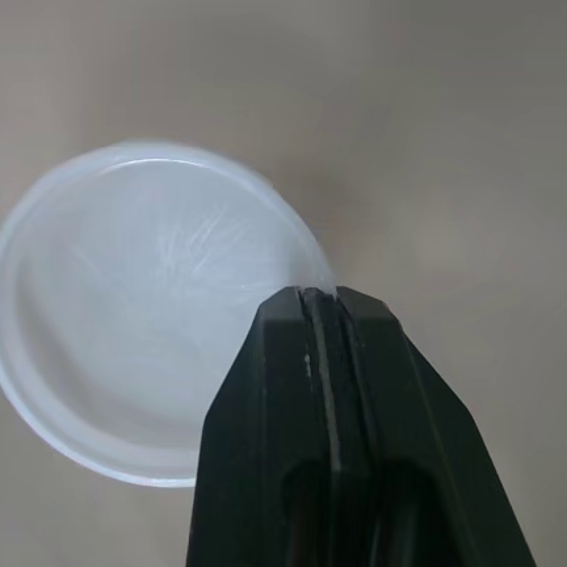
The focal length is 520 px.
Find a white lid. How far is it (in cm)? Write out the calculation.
Position in the image: (134, 264)
Endpoints: (39, 435), (236, 162)
Span in the image = sqrt((236 - 39)^2 + (435 - 162)^2) = 337 px
True span: about 6.7 cm
Depth = focal length * true span / span in the image = 520 * 6.7 / 337 = 10.3 cm
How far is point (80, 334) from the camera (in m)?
0.109
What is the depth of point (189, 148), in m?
0.099
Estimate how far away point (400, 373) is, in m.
0.065
